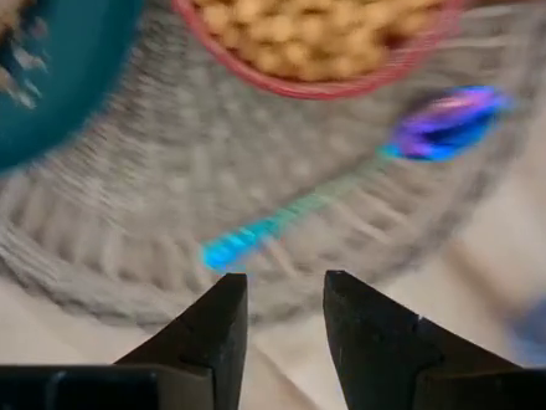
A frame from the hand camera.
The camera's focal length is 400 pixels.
1. I want the depth gap: how far behind the surface at column 340, row 324 is the surface at column 308, row 276?
(A) 15.6 centimetres
(B) 10.6 centimetres
(C) 7.2 centimetres
(A)
2. Check whether the distance from the camera to the placemat seen at column 144, row 221 is below 50 centimetres.
(A) No
(B) Yes
(B)
3. how far is the placemat seen at column 144, row 221 from the surface at column 144, row 169 in real life
(A) 3.0 centimetres
(B) 11.3 centimetres
(C) 5.9 centimetres
(A)
4. How far from the camera would you say the surface at column 144, row 169 is?
(A) 12.7 centimetres
(B) 7.3 centimetres
(C) 4.2 centimetres
(D) 22.1 centimetres
(D)
5. Estimate the true distance between the surface at column 340, row 324 and the surface at column 6, row 189.
(A) 48.7 centimetres
(B) 21.2 centimetres
(C) 74.0 centimetres
(D) 32.1 centimetres
(B)
6. what is distance of the surface at column 6, row 189 to the camera
(A) 6.4 centimetres
(B) 21.8 centimetres
(C) 14.4 centimetres
(D) 9.6 centimetres
(B)
